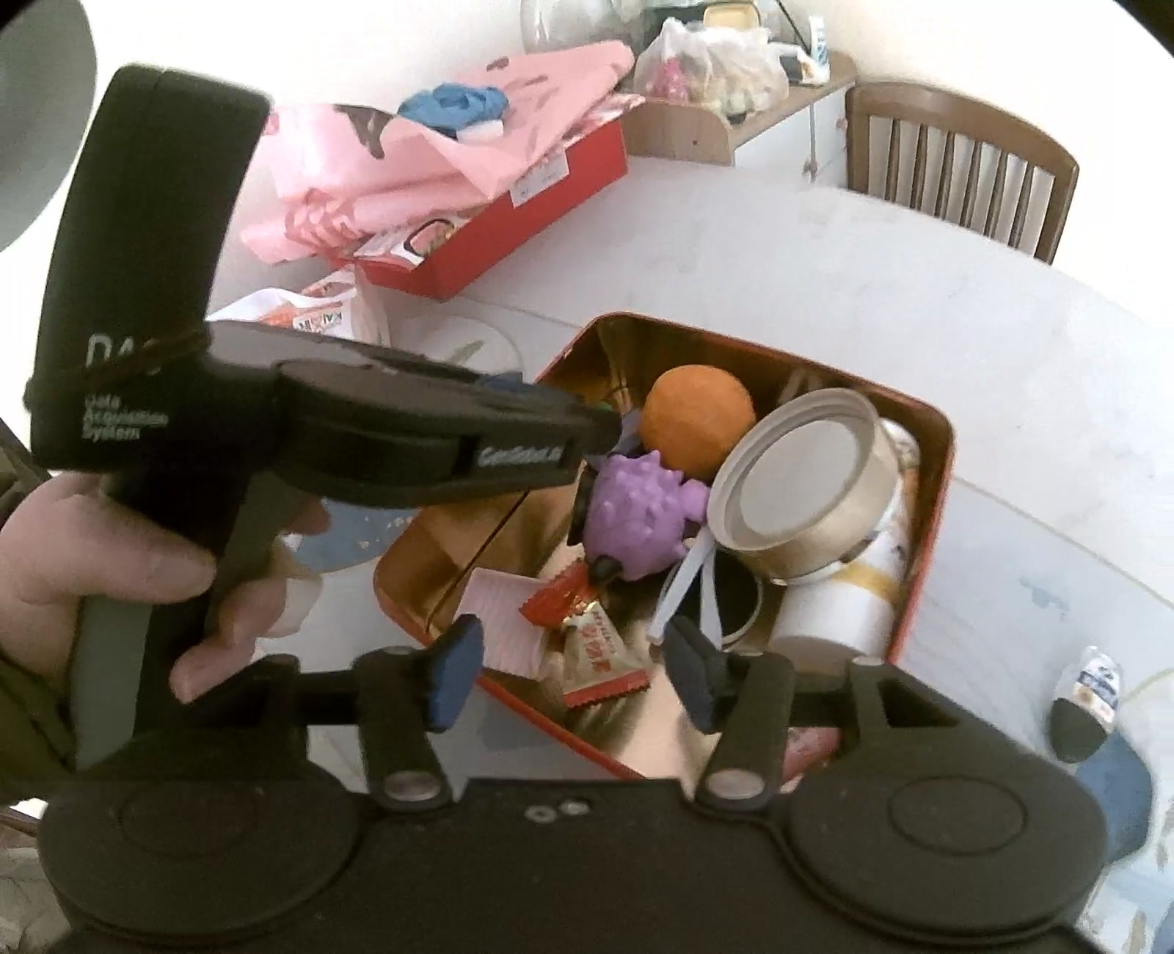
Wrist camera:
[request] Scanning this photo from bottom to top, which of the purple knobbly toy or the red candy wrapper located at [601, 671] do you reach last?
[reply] the purple knobbly toy
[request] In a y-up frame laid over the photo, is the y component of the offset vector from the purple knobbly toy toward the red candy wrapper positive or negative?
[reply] negative
